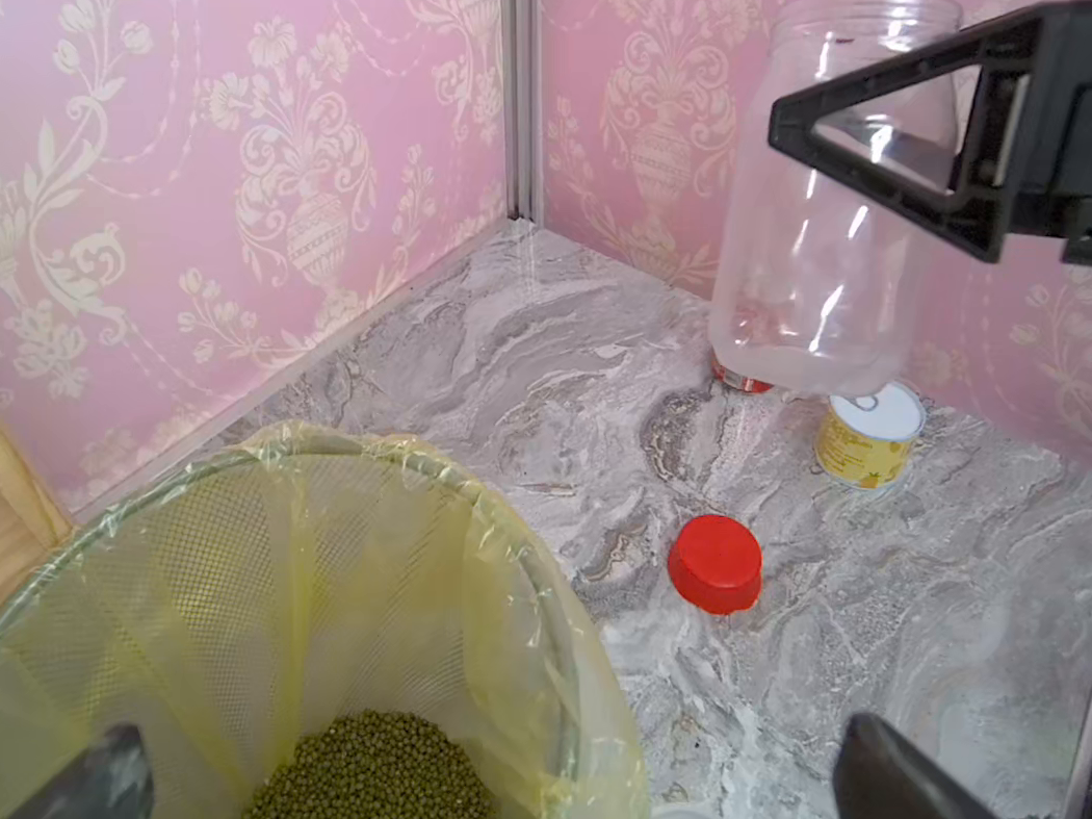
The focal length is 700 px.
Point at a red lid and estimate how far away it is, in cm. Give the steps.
Position in the image: (715, 554)
Edges: (698, 605), (739, 522)
Size in pixels = sqrt((739 - 698)^2 + (605 - 522)^2) = 93 px
Real size ≈ 7.1 cm
Distance from the camera = focal length * real size / size in pixels = 700 * 7.1 / 93 = 53.4 cm
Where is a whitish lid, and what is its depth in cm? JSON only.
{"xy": [881, 419], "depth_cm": 59.8}
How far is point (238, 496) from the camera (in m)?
0.331
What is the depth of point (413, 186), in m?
0.847
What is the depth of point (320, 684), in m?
0.435
